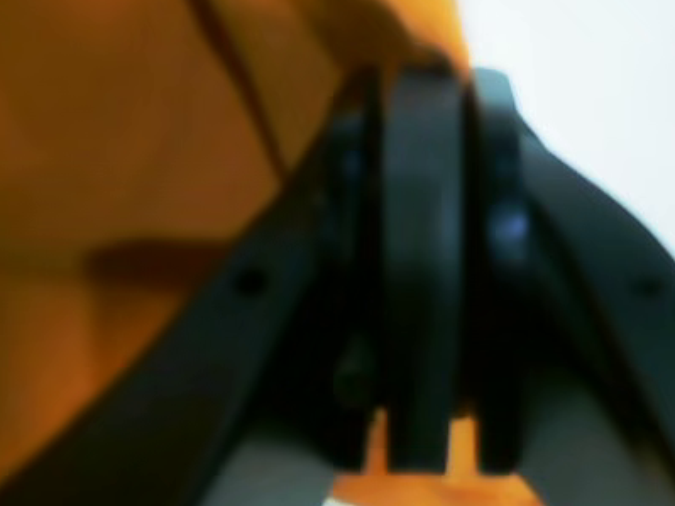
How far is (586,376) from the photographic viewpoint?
77 millimetres

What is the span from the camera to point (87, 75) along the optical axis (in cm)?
14.8

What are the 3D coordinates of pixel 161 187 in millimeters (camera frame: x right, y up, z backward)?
(-27, 11, -152)

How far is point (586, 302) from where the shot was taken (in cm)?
8.1

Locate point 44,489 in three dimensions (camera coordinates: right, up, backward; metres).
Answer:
(-0.019, -0.016, -0.066)

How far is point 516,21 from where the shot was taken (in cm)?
17.7

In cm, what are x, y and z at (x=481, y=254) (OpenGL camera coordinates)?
(1.5, 0.0, -9.2)

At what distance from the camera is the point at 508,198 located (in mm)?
92

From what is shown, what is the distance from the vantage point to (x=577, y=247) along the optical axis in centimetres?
8.5

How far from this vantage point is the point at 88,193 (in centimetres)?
15.2

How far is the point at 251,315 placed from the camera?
8.2 cm

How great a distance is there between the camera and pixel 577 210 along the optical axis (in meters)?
0.091
